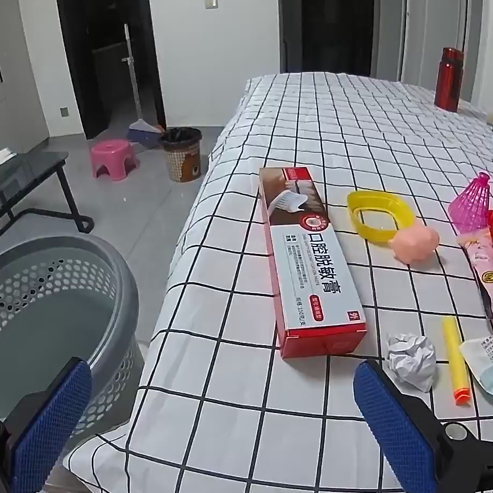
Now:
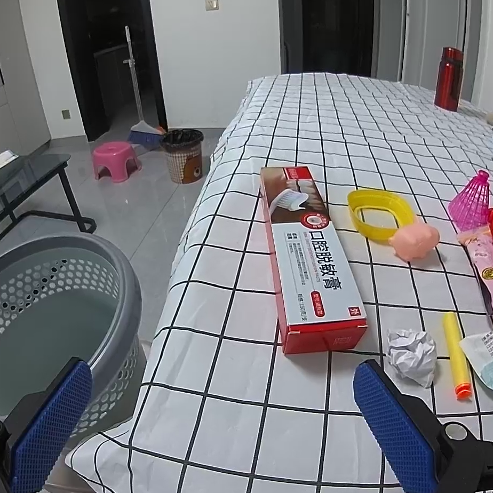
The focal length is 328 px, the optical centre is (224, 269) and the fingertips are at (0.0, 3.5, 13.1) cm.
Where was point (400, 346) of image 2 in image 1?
[399, 350]
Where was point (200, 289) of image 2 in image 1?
[198, 292]
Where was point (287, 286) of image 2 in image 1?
[286, 289]
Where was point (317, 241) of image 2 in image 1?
[316, 244]
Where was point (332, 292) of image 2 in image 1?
[331, 295]
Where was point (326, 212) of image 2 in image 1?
[325, 213]
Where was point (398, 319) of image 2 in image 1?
[397, 323]
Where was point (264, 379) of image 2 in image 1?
[262, 383]
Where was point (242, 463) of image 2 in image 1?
[240, 468]
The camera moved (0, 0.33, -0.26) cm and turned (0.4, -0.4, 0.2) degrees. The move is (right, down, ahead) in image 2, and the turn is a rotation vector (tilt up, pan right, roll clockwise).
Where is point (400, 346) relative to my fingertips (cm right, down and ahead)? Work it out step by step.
In image 1: (399, 350)
Lens distortion: too large to triangulate
Estimated depth ≈ 18.7 cm
Right of the camera ≈ 11.4 cm
Down from the camera ≈ 5.0 cm
Offset = (right, down, depth) - fingertips = (11.4, 5.0, 18.7) - (0.0, 3.5, 13.1) = (11.4, 1.5, 5.6) cm
Between the fingers? no
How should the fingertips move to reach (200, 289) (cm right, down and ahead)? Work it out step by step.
In image 1: (198, 292)
Lens distortion: small
With the camera's turn undone = (198, 292) rotated by (-0.4, 0.4, -0.2) degrees = (200, 294)
Shift in y = 294 - 289 = 5 px, too small to triangulate
Estimated depth ≈ 26.1 cm
Right of the camera = (x - centre x) × depth / focal length = (200 - 224) × 26.1 / 328 = -1.9 cm
Down from the camera = (y - centre y) × depth / focal length = (289 - 269) × 26.1 / 328 = 1.6 cm
Offset = (right, down, depth) - fingertips = (-1.9, 1.6, 26.1) - (0.0, 3.5, 13.1) = (-1.9, -1.9, 13.0) cm
Between the fingers? no
